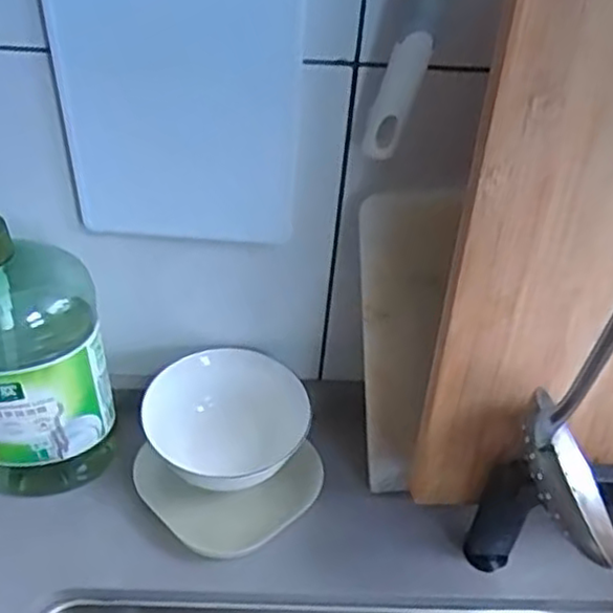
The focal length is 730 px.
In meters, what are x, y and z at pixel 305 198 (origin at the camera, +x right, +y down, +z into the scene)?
(-0.001, -0.077, 0.542)

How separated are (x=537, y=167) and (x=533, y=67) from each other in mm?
52

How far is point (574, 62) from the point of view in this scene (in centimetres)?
38.1

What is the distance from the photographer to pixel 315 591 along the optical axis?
20.56 inches

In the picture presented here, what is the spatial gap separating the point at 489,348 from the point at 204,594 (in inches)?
10.52

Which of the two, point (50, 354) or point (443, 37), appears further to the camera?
point (50, 354)

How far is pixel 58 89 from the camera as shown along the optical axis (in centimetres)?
46.8

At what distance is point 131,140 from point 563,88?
279 millimetres

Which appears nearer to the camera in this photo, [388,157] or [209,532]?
[388,157]

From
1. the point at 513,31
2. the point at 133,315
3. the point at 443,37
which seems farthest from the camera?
the point at 133,315

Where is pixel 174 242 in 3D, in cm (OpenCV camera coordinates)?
(-10.0, -4.8, 55.7)

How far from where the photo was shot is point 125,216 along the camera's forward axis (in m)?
0.527

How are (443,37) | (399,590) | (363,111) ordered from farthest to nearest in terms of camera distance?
1. (399,590)
2. (363,111)
3. (443,37)

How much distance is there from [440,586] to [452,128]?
1.057 feet

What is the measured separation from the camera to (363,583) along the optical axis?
52.8 cm

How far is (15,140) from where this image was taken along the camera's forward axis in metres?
0.485

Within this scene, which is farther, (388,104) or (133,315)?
(133,315)

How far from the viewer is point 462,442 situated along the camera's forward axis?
0.488 metres

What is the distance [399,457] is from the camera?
56.1cm

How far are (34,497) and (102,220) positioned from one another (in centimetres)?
22.5

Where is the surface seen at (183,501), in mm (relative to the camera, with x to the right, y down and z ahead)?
(-95, 150, 553)

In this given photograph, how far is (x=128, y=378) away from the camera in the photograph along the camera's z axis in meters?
0.609

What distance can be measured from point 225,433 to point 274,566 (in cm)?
11.6
